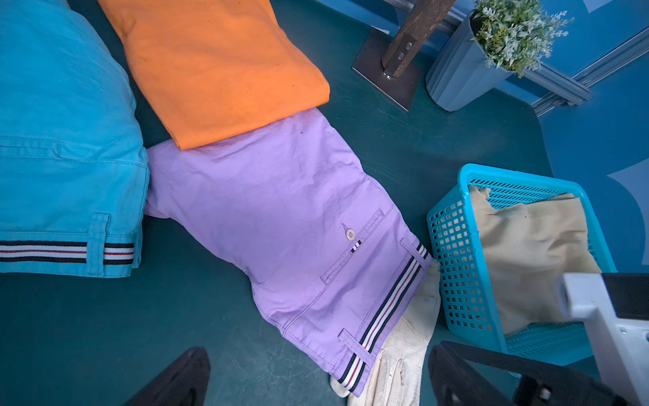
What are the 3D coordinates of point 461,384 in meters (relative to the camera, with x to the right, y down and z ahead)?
(0.043, 0.051, 0.070)

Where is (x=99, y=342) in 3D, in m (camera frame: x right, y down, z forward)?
(-0.211, 0.120, 0.215)

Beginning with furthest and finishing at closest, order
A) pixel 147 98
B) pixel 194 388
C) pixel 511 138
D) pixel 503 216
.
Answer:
pixel 511 138 > pixel 503 216 > pixel 147 98 > pixel 194 388

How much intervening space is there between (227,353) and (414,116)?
1.583 ft

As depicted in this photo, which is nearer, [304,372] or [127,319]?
[127,319]

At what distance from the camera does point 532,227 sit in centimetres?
41.2

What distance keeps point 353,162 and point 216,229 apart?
0.204 metres

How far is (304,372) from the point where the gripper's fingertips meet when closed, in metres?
0.220

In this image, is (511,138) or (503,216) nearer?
(503,216)

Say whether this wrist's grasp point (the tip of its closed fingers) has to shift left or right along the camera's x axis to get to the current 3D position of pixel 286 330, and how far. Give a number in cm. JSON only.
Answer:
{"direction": "left", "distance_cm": 4.0}

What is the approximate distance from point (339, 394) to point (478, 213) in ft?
1.154

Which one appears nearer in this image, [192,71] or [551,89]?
[192,71]

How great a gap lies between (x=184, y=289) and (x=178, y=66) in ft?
0.802

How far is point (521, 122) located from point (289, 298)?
0.750 metres

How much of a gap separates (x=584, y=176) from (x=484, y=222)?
1.435 ft

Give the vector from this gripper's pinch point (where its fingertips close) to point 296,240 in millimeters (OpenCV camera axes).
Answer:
(-31, -13, 185)

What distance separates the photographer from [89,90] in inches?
8.27

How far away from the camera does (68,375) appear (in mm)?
203

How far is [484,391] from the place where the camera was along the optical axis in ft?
0.204

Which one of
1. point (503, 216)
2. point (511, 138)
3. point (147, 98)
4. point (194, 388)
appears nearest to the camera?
point (194, 388)

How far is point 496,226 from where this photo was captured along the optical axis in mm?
410

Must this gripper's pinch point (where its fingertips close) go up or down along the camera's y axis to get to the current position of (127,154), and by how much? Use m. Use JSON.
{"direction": "up", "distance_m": 0.099}

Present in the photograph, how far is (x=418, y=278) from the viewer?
1.081 feet

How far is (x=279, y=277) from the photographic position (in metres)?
0.262

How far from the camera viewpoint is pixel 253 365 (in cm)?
25.4

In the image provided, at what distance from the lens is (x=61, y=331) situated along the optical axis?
20.8cm

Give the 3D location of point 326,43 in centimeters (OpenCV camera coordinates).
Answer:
(0.9, -28.8, 42.5)
